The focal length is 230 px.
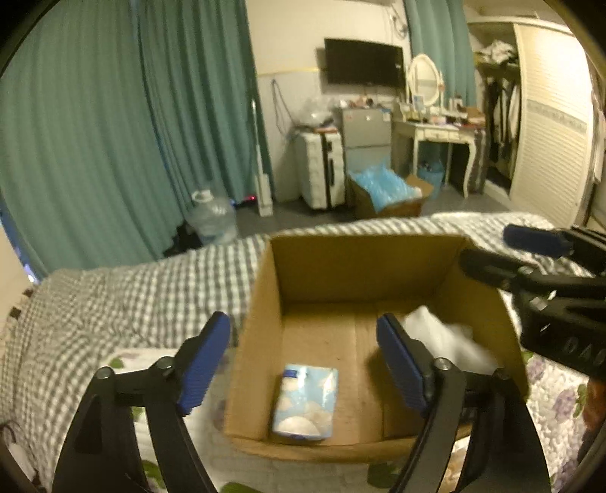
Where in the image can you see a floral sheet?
(548, 386)

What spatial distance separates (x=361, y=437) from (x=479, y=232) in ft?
1.414

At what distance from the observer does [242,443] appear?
0.335ft

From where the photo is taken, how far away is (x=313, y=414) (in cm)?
16.5

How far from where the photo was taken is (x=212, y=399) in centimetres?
21.7

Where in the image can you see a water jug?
(212, 220)

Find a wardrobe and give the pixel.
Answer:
[545, 125]

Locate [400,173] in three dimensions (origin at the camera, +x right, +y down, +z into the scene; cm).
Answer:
(87.5, -73.2, 185.7)

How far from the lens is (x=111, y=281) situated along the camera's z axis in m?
0.381

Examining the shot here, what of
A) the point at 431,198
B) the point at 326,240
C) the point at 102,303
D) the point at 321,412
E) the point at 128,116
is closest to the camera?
the point at 321,412

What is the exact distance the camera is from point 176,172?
172.5cm

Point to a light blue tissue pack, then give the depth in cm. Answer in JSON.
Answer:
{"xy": [305, 402], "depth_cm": 17.4}

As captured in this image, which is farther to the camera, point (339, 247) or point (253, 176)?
point (253, 176)

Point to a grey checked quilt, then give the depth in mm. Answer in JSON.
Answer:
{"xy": [132, 303], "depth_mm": 327}

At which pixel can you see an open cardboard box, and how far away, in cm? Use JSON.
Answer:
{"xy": [264, 322], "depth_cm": 20.1}

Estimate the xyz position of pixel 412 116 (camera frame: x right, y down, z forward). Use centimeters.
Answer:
(90.9, -113.3, 151.2)

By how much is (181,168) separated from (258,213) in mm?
807

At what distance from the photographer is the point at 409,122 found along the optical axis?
59.29 inches

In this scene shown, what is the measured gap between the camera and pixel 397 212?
138.6cm

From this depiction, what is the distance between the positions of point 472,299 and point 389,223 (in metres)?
0.261

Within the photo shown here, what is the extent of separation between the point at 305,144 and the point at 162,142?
118.9 cm

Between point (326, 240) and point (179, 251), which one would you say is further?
point (179, 251)

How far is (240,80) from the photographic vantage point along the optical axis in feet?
4.807
